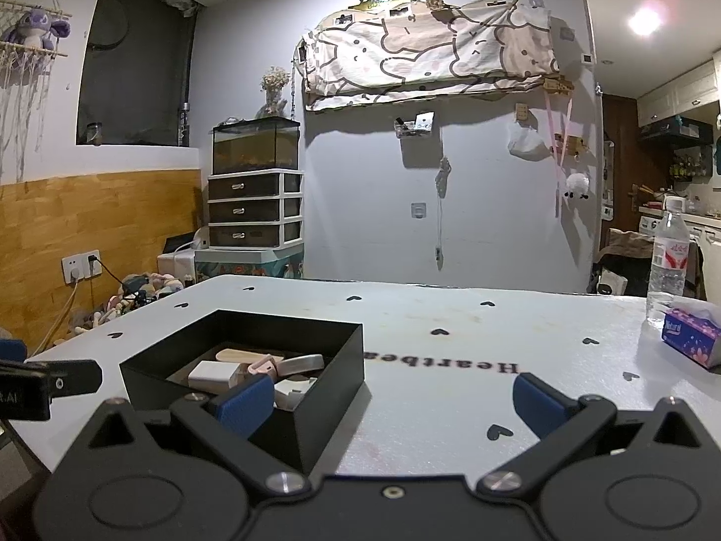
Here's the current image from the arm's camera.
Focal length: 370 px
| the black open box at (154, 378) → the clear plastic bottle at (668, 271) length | 28.4 inches |
